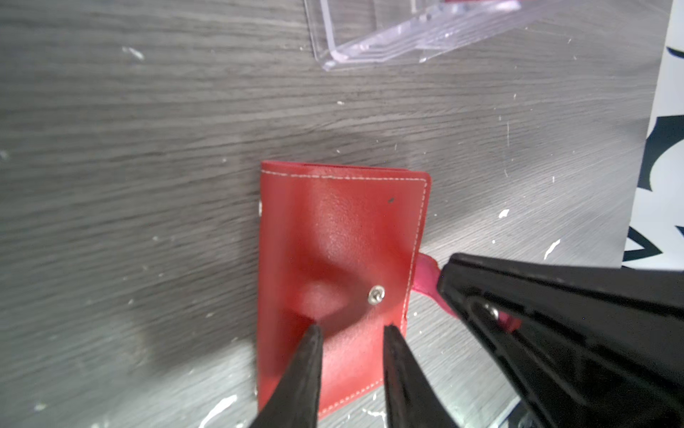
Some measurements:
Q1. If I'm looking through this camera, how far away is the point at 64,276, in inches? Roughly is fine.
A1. About 3 in.

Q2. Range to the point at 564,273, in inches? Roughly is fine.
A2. About 3 in.

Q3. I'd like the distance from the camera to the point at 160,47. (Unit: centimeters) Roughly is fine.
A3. About 7 cm.

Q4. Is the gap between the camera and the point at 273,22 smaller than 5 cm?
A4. Nope.

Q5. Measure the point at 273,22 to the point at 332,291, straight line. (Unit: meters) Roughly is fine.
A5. About 0.10 m.

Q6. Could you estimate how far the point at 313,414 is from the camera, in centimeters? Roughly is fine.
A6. About 8 cm.

